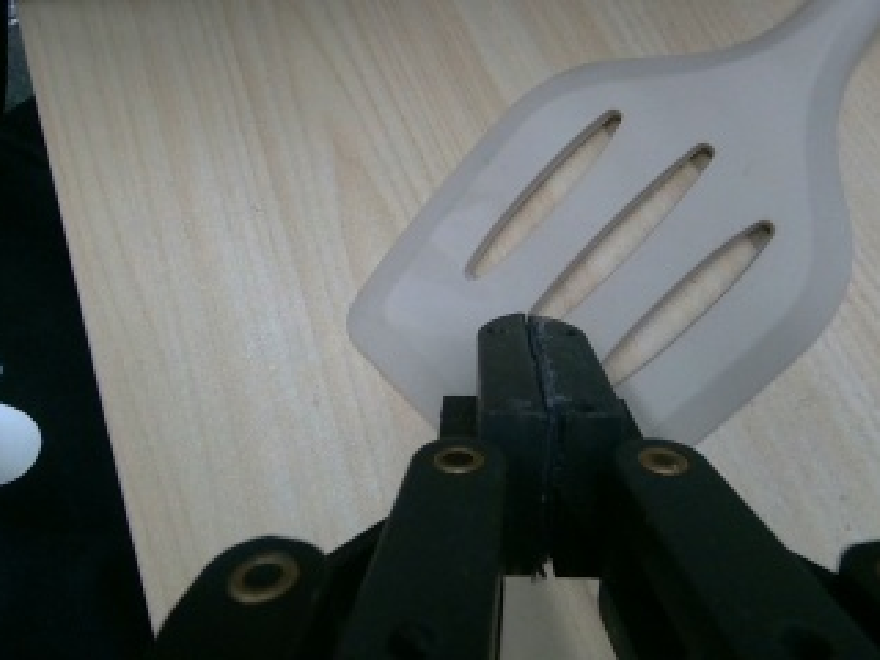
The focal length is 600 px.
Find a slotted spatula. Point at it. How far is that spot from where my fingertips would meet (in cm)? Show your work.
Where the fingertips would meet: pixel (521, 375), depth ≈ 11.2 cm
Slotted spatula: pixel (741, 103), depth ≈ 12.8 cm
Ahead = object depth − fingertip depth = 12.8 − 11.2 = 1.6 cm
Right of the fingertips ≈ 4.9 cm
Down from the fingertips ≈ -5.7 cm
Distance = √(ahead² + right² + down²) = √(1.6² + 4.9² + (-5.7)²) = 7.7 cm
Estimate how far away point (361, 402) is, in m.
0.12
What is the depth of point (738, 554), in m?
0.06
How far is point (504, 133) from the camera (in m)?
0.13
